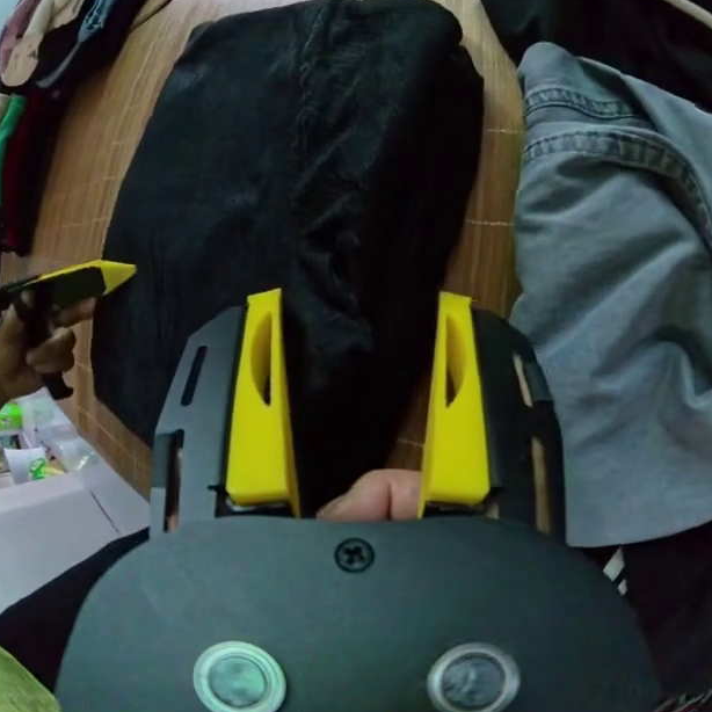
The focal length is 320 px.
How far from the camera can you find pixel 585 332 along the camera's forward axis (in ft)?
0.320

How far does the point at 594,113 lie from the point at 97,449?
1.667 ft

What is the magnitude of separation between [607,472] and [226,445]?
13.2 cm

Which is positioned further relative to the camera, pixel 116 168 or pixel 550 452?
pixel 116 168

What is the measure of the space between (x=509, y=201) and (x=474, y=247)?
0.095 feet

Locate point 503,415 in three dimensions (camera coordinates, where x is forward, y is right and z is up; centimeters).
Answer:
(7.5, 3.6, -1.6)

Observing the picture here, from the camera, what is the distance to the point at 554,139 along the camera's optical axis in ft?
0.292

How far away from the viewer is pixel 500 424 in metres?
0.073

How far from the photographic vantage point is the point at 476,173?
133 millimetres

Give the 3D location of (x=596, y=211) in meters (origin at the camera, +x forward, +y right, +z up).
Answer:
(0.087, 0.086, 0.048)

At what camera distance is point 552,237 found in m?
0.099

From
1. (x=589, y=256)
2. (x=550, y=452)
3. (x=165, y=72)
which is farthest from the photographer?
(x=165, y=72)

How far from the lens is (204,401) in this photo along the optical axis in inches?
3.08

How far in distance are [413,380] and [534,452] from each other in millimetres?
87

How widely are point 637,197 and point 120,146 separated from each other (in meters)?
0.463

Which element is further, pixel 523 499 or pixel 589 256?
pixel 589 256

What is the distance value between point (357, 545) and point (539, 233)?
0.116 m

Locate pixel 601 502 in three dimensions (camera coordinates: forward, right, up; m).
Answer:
(0.102, 0.097, -0.063)

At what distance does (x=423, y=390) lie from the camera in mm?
154

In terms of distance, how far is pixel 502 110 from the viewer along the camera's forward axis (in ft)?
0.404

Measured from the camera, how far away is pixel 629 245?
0.083 m

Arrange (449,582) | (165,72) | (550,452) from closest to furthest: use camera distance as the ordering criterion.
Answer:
(449,582)
(550,452)
(165,72)
